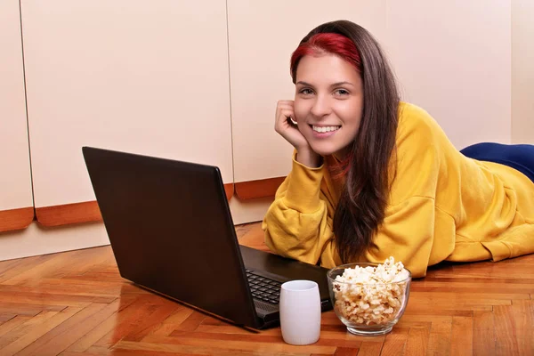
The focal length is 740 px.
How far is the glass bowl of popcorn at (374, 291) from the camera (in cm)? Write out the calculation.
Opposite edges: (327, 280), (411, 280)
True size ≈ 16.6 cm
Size in pixels = 411 − 327 = 84 px
Depth = focal length × true size ÷ size in pixels = 740 × 16.6 ÷ 84 = 146.2 cm
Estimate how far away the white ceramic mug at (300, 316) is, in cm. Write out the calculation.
Opposite edges: (300, 279), (300, 345)
True size ≈ 12.9 cm
Size in pixels = 345 − 279 = 66 px
Depth = focal length × true size ÷ size in pixels = 740 × 12.9 ÷ 66 = 144.6 cm
